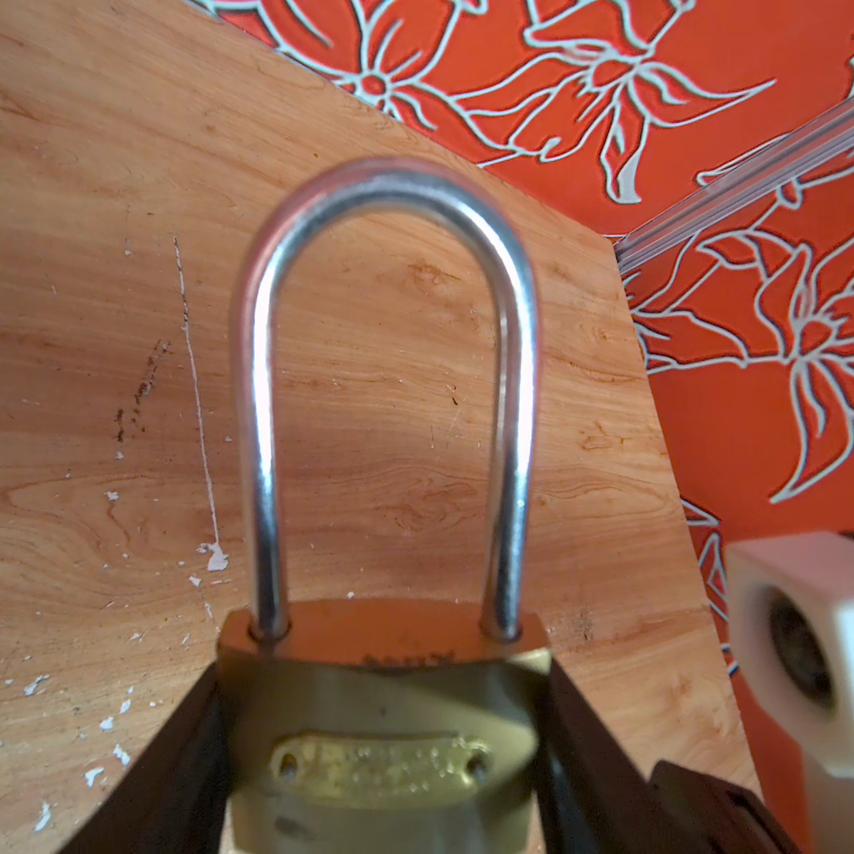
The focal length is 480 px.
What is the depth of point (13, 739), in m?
0.186
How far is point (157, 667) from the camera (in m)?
0.219
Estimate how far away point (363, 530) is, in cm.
30.4
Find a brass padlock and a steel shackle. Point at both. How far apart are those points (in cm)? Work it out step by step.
Brass padlock: at (382, 698), depth ≈ 7.6 cm
Steel shackle: at (387, 182), depth ≈ 6.7 cm
Difference in the image plane ≈ 7.2 cm
Depth difference = 7.6 - 6.7 = 0.9 cm
Straight-line distance = sqrt(difference in the image plane^2 + depth difference^2) = sqrt(7.2^2 + 0.9^2) = 7.3 cm
